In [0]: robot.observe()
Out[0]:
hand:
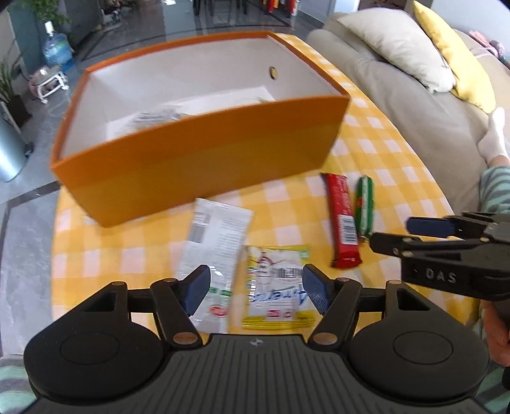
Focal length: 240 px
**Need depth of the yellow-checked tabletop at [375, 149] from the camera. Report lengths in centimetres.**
The yellow-checked tabletop at [375, 149] lies at roughly 33.1 centimeters from the camera.

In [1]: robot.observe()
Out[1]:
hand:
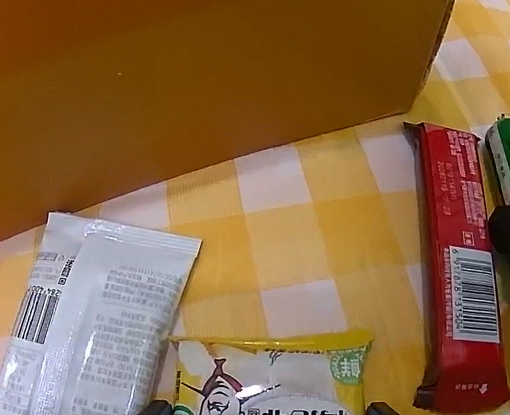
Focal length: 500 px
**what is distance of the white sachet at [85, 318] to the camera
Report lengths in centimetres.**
The estimated depth of the white sachet at [85, 318] from the camera is 16.1 centimeters.

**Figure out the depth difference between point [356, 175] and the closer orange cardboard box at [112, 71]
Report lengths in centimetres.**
The camera's distance to point [356, 175] is greater than its distance to the orange cardboard box at [112, 71] by 5.4 centimeters.

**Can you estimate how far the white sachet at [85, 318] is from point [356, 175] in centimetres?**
The real-world distance between point [356, 175] and the white sachet at [85, 318] is approximately 11.9 centimeters.

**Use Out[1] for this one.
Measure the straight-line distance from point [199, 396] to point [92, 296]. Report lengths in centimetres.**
The actual distance between point [199, 396] and point [92, 296] is close to 5.3 centimeters.

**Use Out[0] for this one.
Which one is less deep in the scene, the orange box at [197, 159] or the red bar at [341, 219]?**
Looking at the orange box at [197, 159] and the red bar at [341, 219], the camera sits closer to the orange box.

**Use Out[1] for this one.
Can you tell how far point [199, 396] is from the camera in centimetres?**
Looking through the camera, point [199, 396] is about 14.5 centimeters away.

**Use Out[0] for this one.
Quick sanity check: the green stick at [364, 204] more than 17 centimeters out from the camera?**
Yes.

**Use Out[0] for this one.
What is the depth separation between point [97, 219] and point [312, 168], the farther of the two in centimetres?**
The distance from the camera to point [312, 168] exceeds that to point [97, 219] by 7.5 centimeters.

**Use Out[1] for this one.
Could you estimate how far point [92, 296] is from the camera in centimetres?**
The z-distance from the camera to point [92, 296] is 16.6 centimeters.

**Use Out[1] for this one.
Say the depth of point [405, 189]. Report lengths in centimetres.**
The distance between the camera and point [405, 189] comes out to 20.0 centimeters.

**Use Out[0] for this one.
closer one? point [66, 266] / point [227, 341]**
Of the two, point [66, 266] and point [227, 341], the one nearest the camera is point [227, 341].

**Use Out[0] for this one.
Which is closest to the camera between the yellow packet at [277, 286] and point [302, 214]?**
Of the yellow packet at [277, 286] and point [302, 214], the one in front from the camera's view is the yellow packet at [277, 286].

